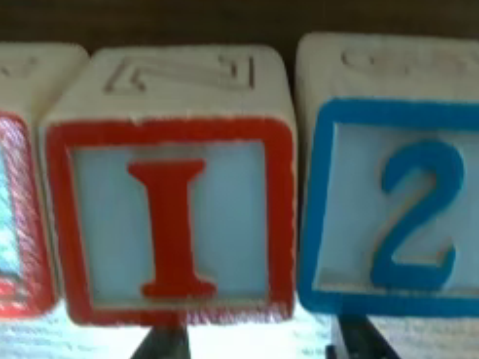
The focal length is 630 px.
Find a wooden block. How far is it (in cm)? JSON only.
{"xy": [168, 131], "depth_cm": 7.1}
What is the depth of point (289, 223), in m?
0.075
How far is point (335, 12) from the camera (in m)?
0.096
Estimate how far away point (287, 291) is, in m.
0.078
